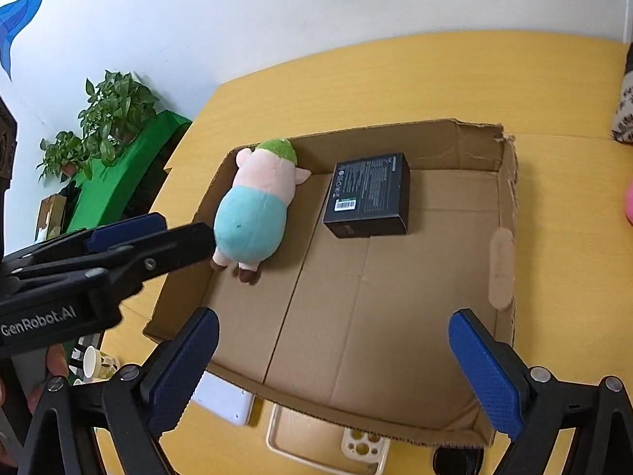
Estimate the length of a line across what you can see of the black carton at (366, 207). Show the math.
Real size ~ 10.8 cm
Opposite edges: (365, 158), (368, 236)
Size in pixels = sqrt((368 - 365)**2 + (236 - 158)**2) = 78 px
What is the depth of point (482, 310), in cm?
29.1
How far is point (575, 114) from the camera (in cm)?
36.1
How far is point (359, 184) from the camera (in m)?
0.386
